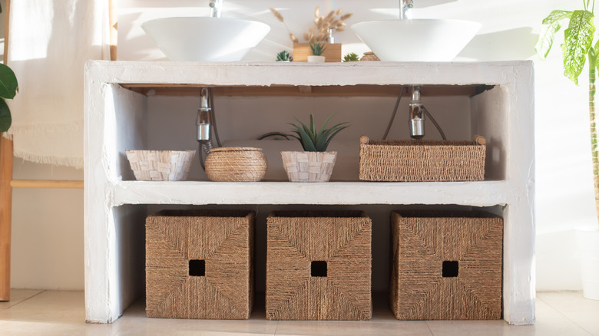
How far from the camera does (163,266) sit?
165 cm

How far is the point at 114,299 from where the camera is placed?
1.64 metres

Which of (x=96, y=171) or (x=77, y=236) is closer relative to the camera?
(x=96, y=171)

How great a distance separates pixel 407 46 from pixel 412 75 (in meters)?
0.11

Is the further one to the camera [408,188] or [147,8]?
[147,8]

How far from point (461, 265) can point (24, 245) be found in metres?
1.58

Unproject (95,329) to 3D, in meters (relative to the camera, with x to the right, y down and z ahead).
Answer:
(-0.58, 0.46, 1.56)

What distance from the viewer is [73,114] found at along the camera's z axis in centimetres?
186

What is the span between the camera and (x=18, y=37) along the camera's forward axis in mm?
1849

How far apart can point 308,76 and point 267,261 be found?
0.56 m

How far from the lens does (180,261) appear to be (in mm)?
1649

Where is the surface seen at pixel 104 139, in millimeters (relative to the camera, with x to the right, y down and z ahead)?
(-568, -84, 1603)

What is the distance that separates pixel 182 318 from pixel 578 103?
1583 millimetres

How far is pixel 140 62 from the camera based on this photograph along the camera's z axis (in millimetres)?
1607

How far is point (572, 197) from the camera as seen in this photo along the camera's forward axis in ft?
6.65

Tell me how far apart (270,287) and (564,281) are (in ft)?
3.75

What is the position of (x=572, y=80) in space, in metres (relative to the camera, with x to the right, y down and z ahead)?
(0.91, -0.29, 1.83)

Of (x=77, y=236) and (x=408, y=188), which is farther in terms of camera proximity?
(x=77, y=236)

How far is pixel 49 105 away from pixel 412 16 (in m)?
1.30

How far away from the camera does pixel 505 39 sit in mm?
2010

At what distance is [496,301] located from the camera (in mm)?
1637
